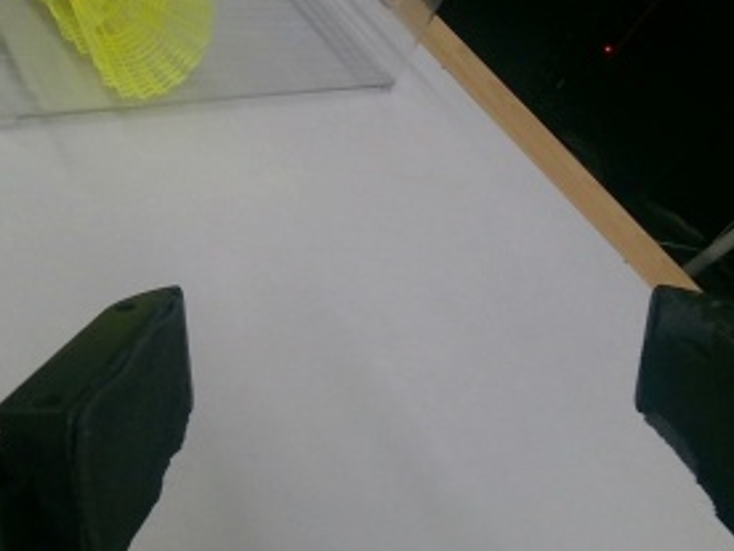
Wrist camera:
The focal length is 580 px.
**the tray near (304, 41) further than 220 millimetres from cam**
yes

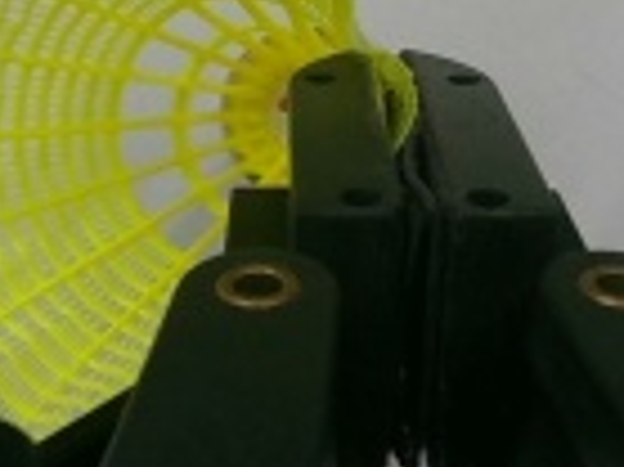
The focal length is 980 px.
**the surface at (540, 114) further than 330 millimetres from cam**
no

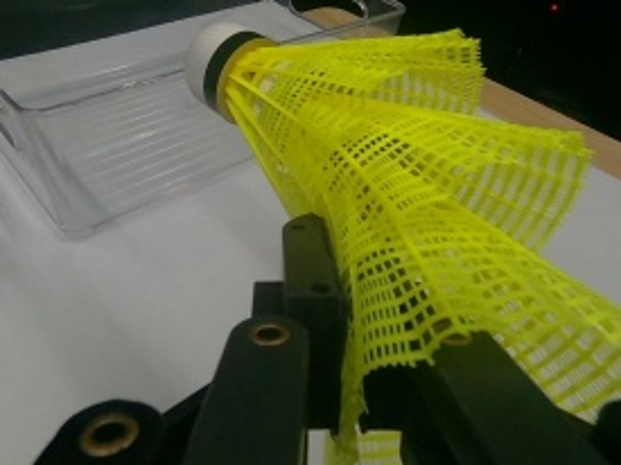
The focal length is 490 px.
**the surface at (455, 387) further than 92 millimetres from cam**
no

